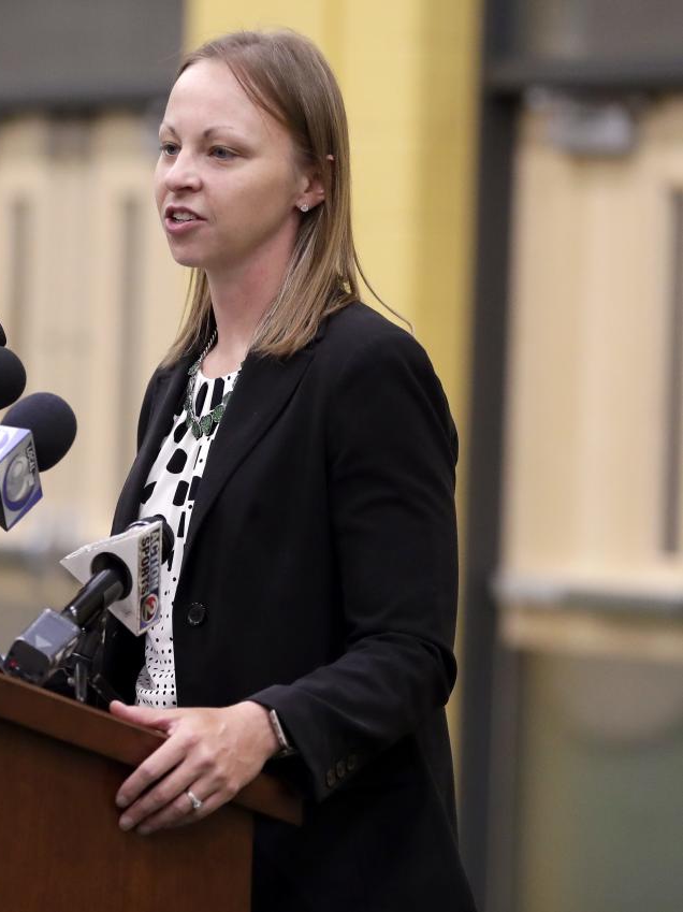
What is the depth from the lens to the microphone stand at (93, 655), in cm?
644.3
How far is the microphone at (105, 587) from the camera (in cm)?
643.3
